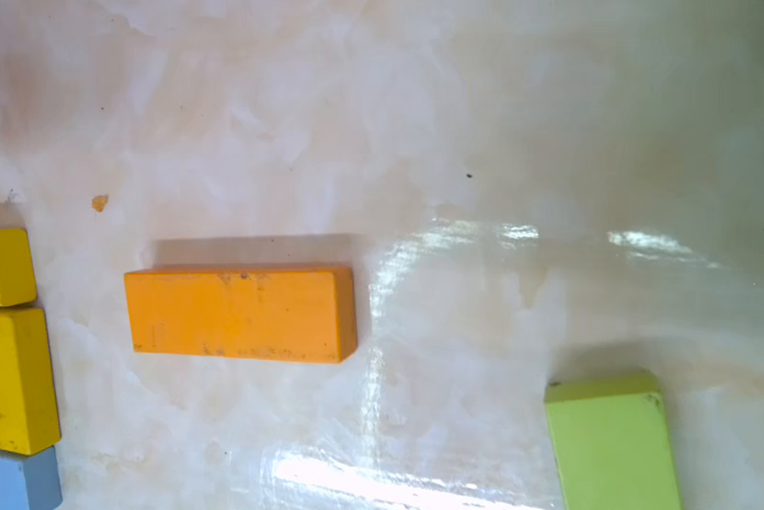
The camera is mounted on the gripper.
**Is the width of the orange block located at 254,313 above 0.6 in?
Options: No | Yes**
Yes

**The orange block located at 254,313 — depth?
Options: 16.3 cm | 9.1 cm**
16.3 cm

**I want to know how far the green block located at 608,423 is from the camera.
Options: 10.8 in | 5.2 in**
5.2 in

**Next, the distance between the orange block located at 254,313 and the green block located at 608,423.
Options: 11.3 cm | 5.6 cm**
11.3 cm

